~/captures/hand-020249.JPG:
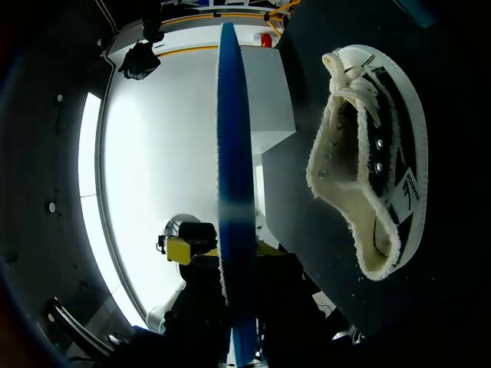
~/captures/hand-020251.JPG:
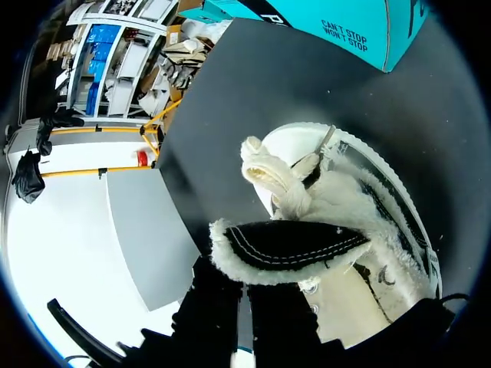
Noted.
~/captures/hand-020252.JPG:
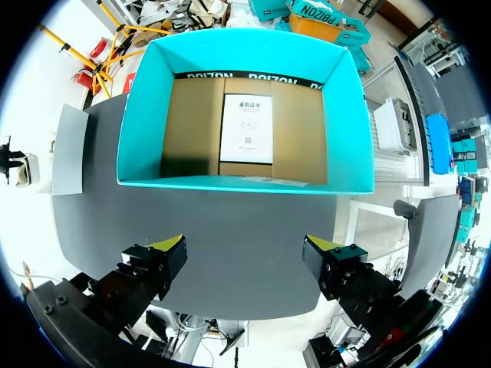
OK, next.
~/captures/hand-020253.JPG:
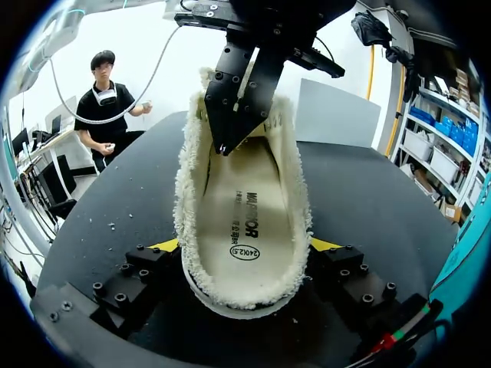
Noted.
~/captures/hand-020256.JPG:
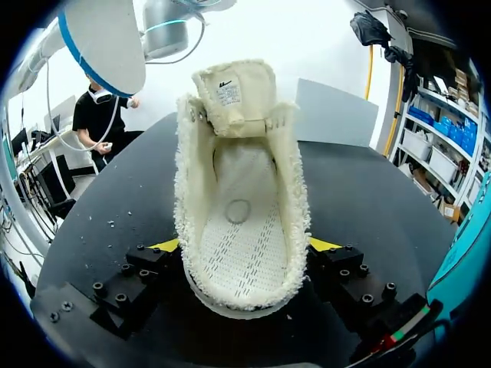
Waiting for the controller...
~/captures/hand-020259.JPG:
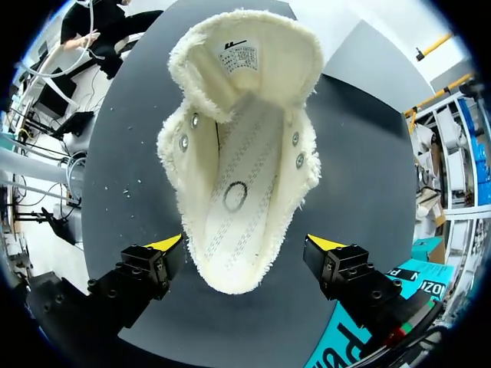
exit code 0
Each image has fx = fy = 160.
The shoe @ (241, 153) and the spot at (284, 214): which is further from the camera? shoe @ (241, 153)
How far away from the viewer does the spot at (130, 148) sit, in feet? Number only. 0.5
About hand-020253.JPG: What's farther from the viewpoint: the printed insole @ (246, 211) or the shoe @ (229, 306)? printed insole
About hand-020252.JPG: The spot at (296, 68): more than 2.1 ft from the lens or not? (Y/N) N
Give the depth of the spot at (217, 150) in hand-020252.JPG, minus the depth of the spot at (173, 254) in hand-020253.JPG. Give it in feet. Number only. 0.9
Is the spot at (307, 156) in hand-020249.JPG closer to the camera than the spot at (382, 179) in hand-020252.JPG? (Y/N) Y
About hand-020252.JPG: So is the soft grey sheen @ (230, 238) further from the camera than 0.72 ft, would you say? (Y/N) Y
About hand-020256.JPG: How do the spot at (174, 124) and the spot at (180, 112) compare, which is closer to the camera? spot at (180, 112)
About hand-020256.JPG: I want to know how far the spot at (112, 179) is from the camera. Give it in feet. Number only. 0.6
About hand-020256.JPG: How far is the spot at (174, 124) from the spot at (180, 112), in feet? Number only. 1.3
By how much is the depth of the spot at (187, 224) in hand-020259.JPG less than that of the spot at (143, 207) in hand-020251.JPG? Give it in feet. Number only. 0.5
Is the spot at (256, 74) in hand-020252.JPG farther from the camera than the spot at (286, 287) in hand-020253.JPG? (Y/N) Y
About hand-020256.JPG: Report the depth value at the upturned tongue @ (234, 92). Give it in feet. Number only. 0.5
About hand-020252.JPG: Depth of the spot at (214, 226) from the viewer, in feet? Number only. 1.1
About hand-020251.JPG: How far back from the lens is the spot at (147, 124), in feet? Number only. 5.1
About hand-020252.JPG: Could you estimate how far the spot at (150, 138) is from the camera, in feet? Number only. 0.9
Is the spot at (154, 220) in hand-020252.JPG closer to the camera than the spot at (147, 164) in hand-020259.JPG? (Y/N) N
